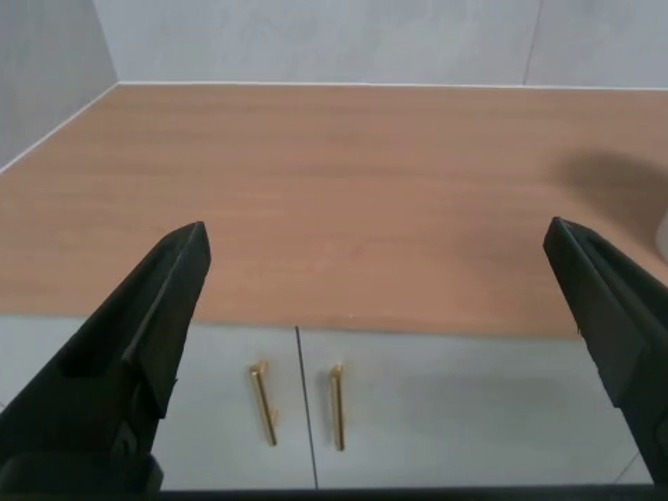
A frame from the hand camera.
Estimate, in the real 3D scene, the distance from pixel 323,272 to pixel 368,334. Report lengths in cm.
Around 7.6 cm, point to point.
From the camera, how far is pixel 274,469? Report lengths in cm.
66.8 cm or so.
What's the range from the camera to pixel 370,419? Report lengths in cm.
Somewhere near 55.0 cm.
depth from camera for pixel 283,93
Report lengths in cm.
About 88.0 cm.
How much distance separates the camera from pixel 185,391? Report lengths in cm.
That's 52.7 cm.
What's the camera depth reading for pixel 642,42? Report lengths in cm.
The camera is 82.8 cm from pixel 642,42.
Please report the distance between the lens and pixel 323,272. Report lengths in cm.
About 45.5 cm from the camera.
